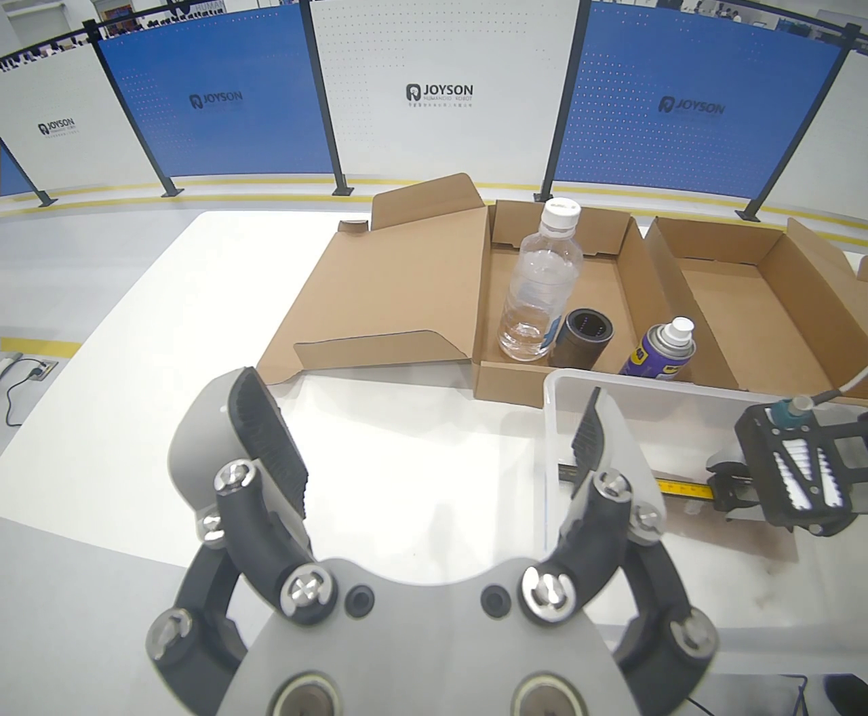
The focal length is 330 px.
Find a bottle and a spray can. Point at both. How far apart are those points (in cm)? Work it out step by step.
Bottle: at (550, 257), depth ≈ 29.0 cm
Spray can: at (667, 346), depth ≈ 28.6 cm
Difference in the image plane ≈ 13.3 cm
Depth difference = 29.0 - 28.6 = 0.4 cm
Distance = sqrt(difference in the image plane^2 + depth difference^2) = sqrt(13.3^2 + 0.4^2) = 13.3 cm
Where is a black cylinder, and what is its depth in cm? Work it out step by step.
Pixel: (586, 331)
Edges: (560, 330), (601, 352)
Span in the image = sqrt((601 - 560)^2 + (352 - 330)^2) = 47 px
True span ≈ 4.7 cm
Distance = focal length * true span / span in the image = 330 * 4.7 / 47 = 33.0 cm
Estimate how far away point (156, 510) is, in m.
0.308
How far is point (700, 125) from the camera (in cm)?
179.4
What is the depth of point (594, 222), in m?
0.484
